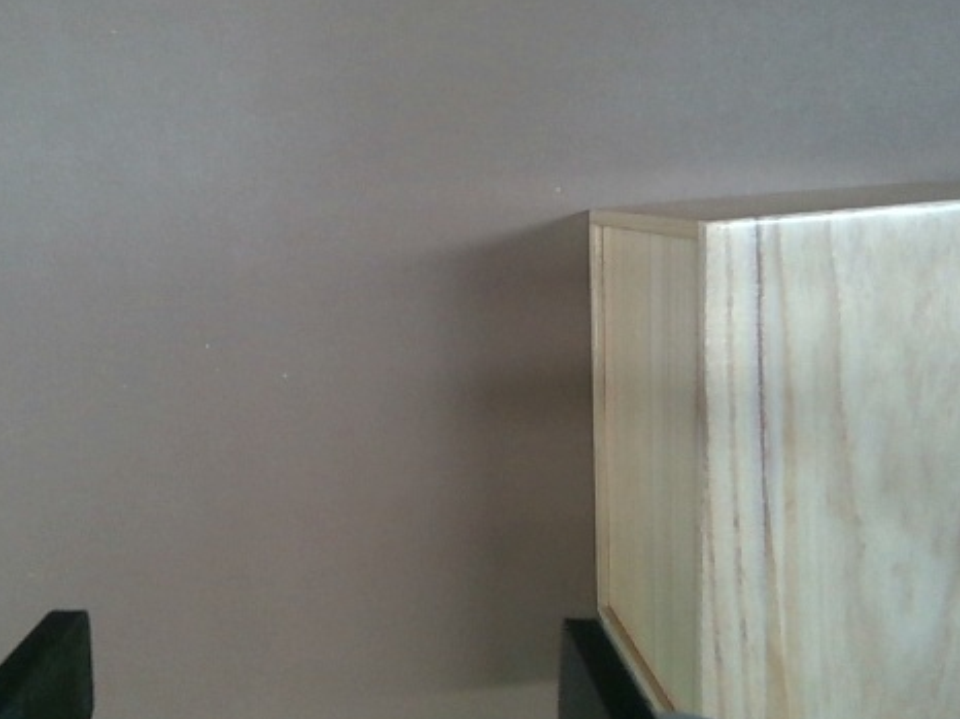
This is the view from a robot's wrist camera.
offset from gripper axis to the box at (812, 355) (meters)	0.246 to the right; 0.043 up
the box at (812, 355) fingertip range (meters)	0.370
